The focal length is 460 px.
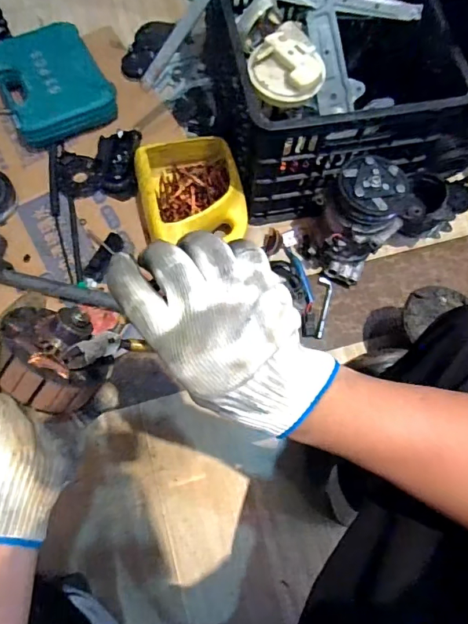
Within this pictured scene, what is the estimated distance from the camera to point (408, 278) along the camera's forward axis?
902 mm

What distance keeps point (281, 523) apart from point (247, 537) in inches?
2.38

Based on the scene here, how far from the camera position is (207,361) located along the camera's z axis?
0.282m

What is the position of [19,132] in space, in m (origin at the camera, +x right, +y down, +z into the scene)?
(-0.434, -0.364, 0.939)

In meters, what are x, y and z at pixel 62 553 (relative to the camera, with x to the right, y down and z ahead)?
(-0.262, 0.367, 0.699)

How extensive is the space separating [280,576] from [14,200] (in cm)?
83.9

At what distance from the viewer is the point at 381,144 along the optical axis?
75.6cm

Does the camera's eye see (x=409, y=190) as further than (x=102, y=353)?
Yes

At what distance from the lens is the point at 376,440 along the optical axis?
300mm

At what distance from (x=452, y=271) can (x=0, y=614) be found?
2.880 feet

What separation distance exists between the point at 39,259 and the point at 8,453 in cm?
67.8

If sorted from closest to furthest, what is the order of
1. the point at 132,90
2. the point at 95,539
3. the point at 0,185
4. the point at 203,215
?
1. the point at 95,539
2. the point at 203,215
3. the point at 0,185
4. the point at 132,90

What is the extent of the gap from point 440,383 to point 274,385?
16.5cm

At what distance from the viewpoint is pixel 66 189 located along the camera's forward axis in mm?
927

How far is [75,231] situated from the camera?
89.6cm

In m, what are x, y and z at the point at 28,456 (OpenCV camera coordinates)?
(-0.127, 0.089, 0.284)

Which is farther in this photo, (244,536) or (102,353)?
(244,536)

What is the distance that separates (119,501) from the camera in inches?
29.33

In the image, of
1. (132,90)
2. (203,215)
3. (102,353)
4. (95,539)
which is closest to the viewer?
(102,353)

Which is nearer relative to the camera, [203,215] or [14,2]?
[203,215]

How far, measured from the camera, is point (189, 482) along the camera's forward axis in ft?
2.497

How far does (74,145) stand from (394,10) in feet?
2.091

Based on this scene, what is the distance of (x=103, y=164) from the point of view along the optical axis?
896 mm
